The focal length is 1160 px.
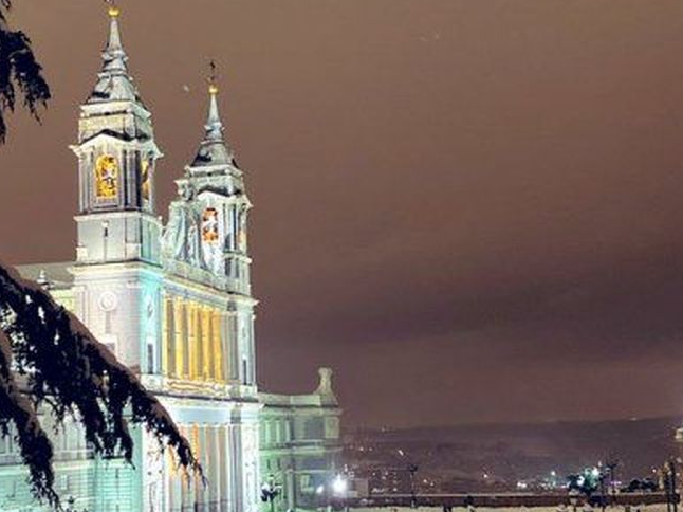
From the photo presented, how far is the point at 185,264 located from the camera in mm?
66727

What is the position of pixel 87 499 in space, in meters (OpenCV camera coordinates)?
(-11.78, 11.28, 52.77)

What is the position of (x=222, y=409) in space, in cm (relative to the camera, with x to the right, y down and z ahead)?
(-717, 924, 6903)

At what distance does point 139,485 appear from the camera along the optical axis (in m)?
54.5

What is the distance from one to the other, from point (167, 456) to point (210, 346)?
31.0 feet

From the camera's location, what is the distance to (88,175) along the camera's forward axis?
58055 mm

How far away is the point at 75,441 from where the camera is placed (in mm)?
51848

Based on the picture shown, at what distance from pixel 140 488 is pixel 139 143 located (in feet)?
56.1

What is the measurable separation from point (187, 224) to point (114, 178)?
12151 millimetres

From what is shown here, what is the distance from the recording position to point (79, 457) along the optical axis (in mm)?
52171

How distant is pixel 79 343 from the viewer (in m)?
9.52

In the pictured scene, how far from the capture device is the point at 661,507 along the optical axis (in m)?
79.7

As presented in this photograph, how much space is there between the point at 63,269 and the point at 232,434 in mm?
14348

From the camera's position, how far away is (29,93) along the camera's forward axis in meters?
10.4

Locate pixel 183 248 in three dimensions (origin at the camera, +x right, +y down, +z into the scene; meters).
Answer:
(-9.43, -0.45, 68.62)

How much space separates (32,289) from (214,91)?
7059cm

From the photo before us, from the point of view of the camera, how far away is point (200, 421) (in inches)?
2609
